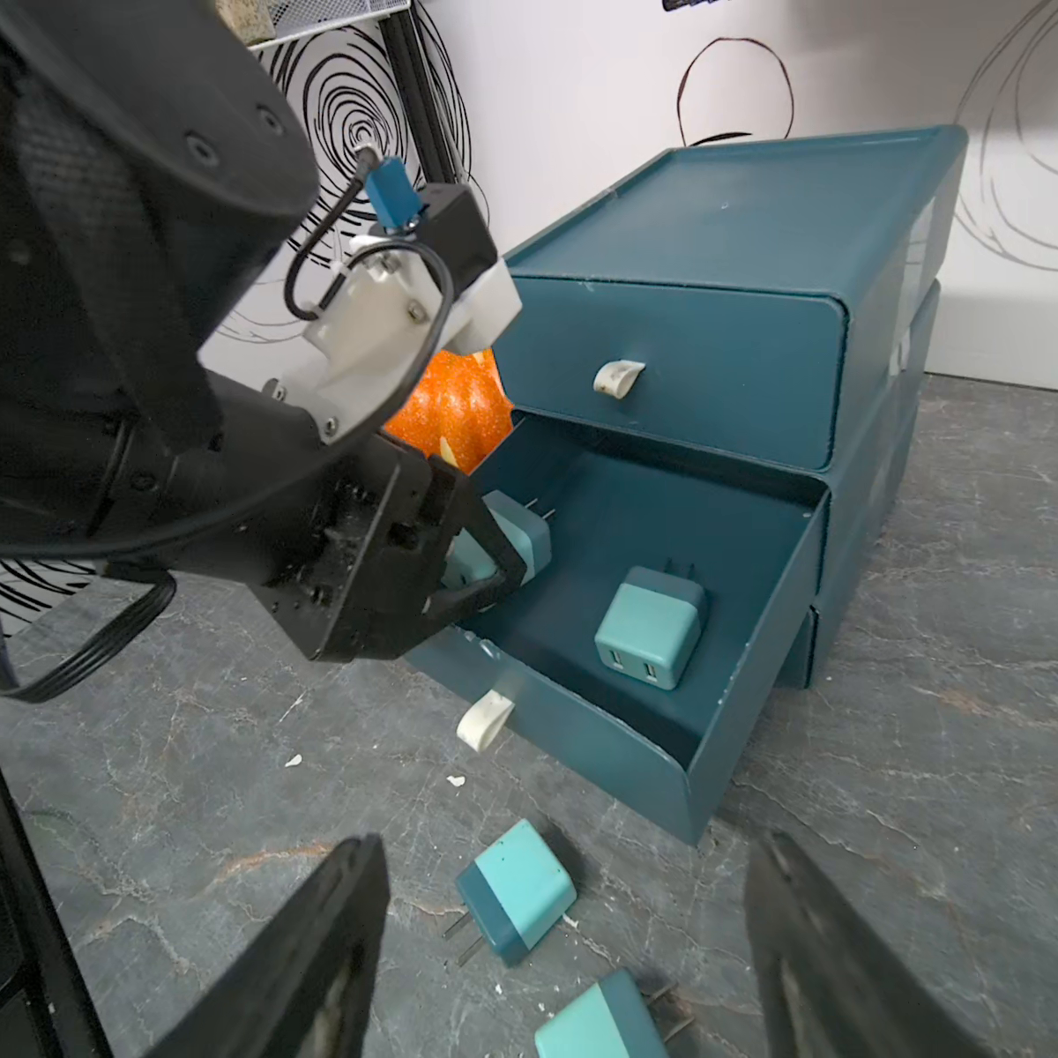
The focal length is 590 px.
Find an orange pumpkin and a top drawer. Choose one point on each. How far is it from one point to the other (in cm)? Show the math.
Orange pumpkin: pixel (455, 416), depth ≈ 47.7 cm
Top drawer: pixel (737, 387), depth ≈ 25.2 cm
Offset across the image ≈ 16.4 cm
Depth offset = 47.7 − 25.2 = 22.5 cm
Straight-line distance = √(offset across the image² + depth offset²) = √(16.4² + 22.5²) = 27.8 cm
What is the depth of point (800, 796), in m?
0.309
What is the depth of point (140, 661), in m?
0.490
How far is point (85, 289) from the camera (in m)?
0.099
